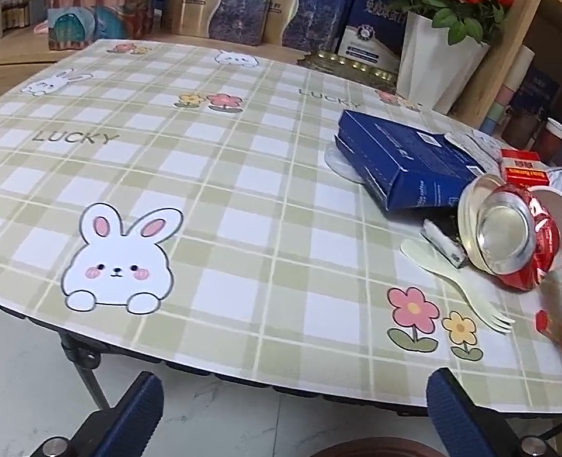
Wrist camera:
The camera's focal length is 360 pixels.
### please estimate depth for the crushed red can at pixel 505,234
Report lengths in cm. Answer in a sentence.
The depth of the crushed red can at pixel 505,234 is 24.9 cm.

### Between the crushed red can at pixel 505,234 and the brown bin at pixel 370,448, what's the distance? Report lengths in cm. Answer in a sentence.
The Euclidean distance from the crushed red can at pixel 505,234 to the brown bin at pixel 370,448 measures 23.8 cm.

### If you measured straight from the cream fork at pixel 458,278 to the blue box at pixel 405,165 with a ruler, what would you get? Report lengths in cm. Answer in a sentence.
The direct distance between the cream fork at pixel 458,278 and the blue box at pixel 405,165 works out to 10.1 cm.

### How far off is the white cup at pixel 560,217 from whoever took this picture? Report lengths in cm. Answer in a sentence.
The range from the camera to the white cup at pixel 560,217 is 27.4 cm.

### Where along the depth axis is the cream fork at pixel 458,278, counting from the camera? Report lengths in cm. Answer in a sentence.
As far as I can tell, the cream fork at pixel 458,278 is 26.6 cm from the camera.

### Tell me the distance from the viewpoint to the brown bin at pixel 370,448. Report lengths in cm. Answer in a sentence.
The brown bin at pixel 370,448 is at a depth of 29.8 cm.

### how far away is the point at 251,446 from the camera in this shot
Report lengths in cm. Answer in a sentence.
The estimated depth of the point at 251,446 from the camera is 56.2 cm.

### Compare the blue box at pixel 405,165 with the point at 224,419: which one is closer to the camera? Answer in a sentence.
Comparing how far the blue box at pixel 405,165 and the point at 224,419 are from the camera, the nearer is the blue box at pixel 405,165.

